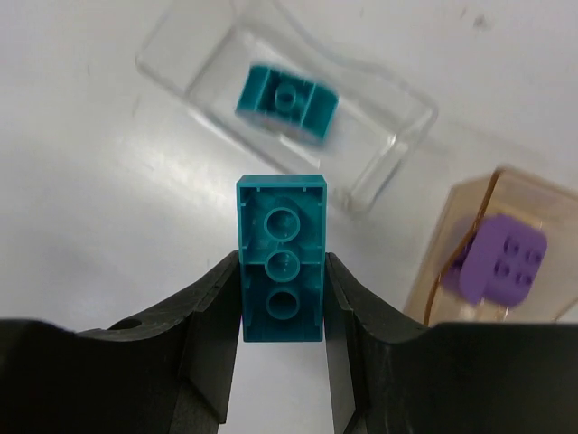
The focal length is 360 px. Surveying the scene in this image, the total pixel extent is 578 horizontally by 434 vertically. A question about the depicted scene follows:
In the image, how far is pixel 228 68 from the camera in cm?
26.2

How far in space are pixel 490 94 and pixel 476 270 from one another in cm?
13.4

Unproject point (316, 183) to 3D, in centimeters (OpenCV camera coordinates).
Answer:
(0.7, -1.1, 12.0)

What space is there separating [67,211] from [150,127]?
8.8 cm

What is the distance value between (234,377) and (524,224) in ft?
0.757

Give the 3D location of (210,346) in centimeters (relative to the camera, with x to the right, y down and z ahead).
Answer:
(-2.2, 3.3, 8.8)

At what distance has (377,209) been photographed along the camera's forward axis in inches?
10.25

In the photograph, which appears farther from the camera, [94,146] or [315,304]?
[94,146]

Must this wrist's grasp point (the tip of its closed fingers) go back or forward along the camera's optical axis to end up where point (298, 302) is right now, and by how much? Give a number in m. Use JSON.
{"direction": "back", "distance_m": 0.023}

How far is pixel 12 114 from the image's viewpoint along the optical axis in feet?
0.864

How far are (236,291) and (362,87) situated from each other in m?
0.197

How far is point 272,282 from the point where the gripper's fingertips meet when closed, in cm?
2.0

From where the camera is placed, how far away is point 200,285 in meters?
0.102

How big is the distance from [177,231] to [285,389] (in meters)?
0.141

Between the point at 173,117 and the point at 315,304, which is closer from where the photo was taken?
the point at 315,304

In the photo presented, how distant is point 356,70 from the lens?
0.261 m

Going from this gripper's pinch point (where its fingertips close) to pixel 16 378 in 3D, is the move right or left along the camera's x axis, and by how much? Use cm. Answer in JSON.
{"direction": "left", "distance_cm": 2.0}

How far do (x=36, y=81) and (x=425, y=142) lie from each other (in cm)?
29.5

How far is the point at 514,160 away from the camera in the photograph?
0.260 meters

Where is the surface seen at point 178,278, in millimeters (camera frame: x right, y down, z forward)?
(-87, 47, 261)

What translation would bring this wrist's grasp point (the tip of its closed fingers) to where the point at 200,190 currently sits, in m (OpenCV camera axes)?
(-0.065, -0.037, 0.112)

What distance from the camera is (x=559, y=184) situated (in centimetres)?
26.0

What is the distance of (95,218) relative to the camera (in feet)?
0.858

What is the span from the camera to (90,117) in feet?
0.862

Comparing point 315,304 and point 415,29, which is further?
point 415,29
